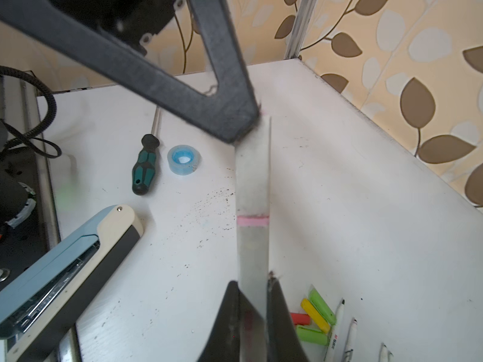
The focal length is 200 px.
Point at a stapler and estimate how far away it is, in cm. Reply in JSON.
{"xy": [58, 260], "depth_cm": 21.8}
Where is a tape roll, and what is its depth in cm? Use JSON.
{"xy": [184, 159], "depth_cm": 37.0}
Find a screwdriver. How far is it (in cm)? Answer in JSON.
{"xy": [145, 166], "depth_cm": 31.0}
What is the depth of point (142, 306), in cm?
24.0
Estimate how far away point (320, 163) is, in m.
0.438
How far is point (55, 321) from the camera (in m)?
0.194
